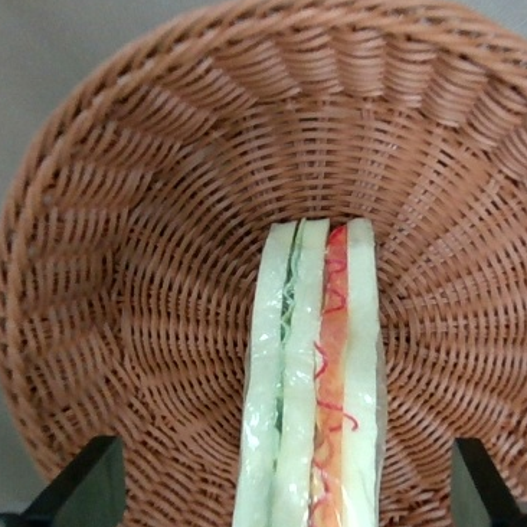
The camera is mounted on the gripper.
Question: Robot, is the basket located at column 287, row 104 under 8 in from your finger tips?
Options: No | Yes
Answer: Yes

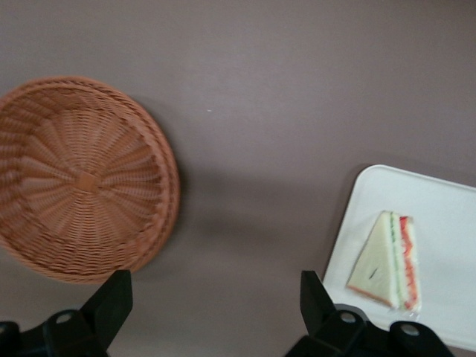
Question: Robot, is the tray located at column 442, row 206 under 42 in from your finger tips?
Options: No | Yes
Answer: Yes

